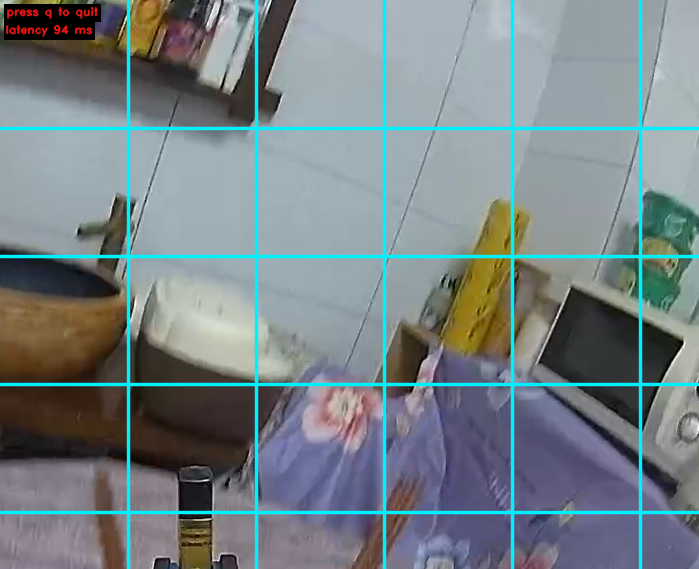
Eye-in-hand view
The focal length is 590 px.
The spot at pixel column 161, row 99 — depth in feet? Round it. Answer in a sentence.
Seen from the camera, the spot at pixel column 161, row 99 lies at a depth of 4 feet.
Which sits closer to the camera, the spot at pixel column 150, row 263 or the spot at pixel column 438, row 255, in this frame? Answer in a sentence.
Of the spot at pixel column 150, row 263 and the spot at pixel column 438, row 255, the shallower in depth is the spot at pixel column 150, row 263.
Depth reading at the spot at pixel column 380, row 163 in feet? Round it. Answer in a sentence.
Looking through the camera, the spot at pixel column 380, row 163 is about 5 feet away.
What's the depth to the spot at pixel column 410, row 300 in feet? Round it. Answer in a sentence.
The scene depth at the spot at pixel column 410, row 300 is 5 feet.
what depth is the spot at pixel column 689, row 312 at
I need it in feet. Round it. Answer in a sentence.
The camera sees the spot at pixel column 689, row 312 at a depth of 4 feet.
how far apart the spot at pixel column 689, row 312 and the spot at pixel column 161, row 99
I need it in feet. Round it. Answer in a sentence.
The spot at pixel column 689, row 312 and the spot at pixel column 161, row 99 are 4 feet apart.
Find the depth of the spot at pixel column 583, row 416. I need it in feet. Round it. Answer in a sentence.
The image puts the spot at pixel column 583, row 416 at a depth of 4 feet.
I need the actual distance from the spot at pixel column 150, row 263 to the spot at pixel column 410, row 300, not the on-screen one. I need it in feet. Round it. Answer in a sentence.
The straight-line distance between the spot at pixel column 150, row 263 and the spot at pixel column 410, row 300 is 2 feet.
